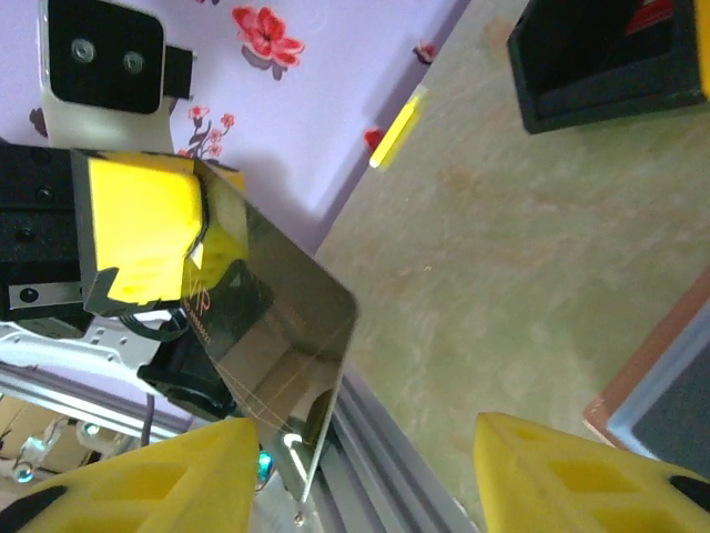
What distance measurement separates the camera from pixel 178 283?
15.4 cm

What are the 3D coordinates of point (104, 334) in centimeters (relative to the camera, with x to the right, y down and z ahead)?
(-23.5, 6.2, 39.7)

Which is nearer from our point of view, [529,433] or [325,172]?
[529,433]

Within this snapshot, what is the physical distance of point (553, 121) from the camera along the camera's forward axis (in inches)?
11.62

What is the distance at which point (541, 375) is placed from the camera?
243mm

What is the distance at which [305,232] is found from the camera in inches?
30.02

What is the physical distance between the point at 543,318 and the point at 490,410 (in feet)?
0.210

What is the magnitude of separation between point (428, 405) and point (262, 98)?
57.0 cm

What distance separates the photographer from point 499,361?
0.895ft

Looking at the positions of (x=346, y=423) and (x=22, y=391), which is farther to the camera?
(x=22, y=391)

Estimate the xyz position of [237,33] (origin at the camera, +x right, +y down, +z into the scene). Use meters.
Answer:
(-0.184, -0.358, 0.657)

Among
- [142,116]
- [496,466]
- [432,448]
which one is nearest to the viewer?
[496,466]

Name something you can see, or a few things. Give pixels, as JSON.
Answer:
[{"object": "thin card", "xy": [277, 322]}]

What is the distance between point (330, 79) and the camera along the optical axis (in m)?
0.717

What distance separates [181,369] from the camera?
38.0 cm

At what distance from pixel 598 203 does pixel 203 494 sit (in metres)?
0.279

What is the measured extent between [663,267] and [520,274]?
3.53 inches

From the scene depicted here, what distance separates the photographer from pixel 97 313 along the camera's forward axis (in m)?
0.157
